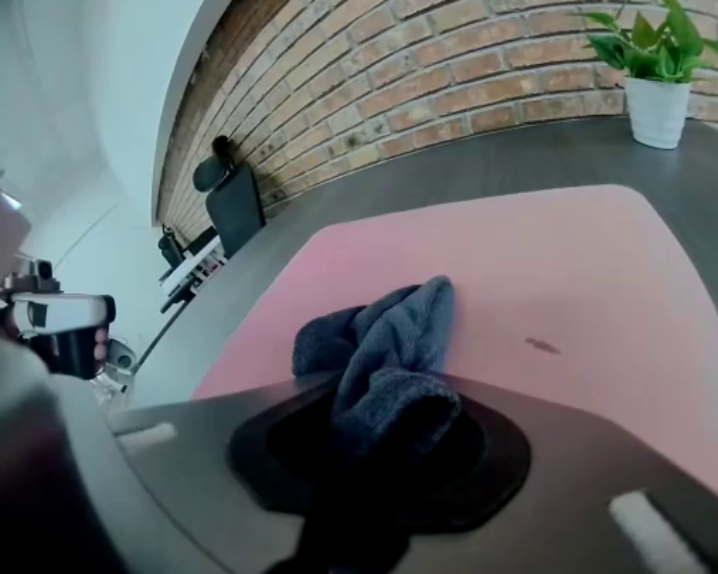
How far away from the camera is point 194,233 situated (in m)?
2.019

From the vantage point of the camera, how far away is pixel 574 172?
0.152 m

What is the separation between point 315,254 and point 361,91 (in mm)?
445

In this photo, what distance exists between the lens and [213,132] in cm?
74.1

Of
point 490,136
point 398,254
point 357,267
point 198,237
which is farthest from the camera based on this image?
point 198,237

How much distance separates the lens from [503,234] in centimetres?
15.7

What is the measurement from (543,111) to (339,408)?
574 mm

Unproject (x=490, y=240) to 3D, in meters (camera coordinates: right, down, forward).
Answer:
(0.114, -0.039, 0.161)

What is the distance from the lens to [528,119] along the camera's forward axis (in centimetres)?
27.9

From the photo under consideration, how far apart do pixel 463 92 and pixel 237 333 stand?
1.981 feet

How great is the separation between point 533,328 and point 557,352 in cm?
2.0

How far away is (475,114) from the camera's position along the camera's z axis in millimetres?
331

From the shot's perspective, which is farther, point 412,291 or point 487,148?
point 487,148

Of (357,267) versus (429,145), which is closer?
(357,267)

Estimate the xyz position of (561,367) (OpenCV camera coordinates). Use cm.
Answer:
(10.4, 4.6, 8.1)

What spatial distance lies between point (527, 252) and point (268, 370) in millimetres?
248

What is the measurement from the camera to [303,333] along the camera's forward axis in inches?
4.87

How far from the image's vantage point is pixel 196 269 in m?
1.157

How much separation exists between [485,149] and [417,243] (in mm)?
272

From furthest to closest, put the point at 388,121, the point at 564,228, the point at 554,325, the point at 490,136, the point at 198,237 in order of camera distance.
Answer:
1. the point at 198,237
2. the point at 388,121
3. the point at 490,136
4. the point at 564,228
5. the point at 554,325

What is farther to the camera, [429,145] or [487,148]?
[429,145]

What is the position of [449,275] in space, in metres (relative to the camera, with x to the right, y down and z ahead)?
(0.073, -0.008, 0.162)

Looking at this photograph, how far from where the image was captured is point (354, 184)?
491mm
